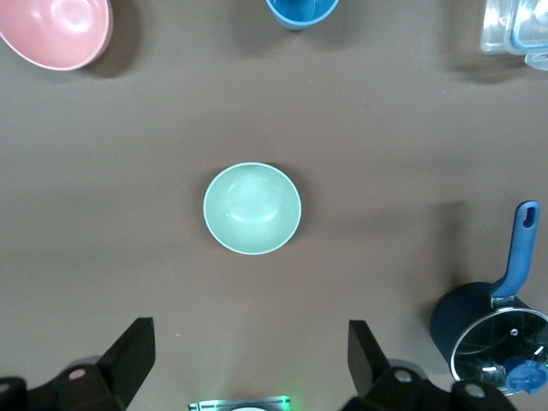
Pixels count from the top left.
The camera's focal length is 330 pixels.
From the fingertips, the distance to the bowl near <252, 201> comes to 35 cm.
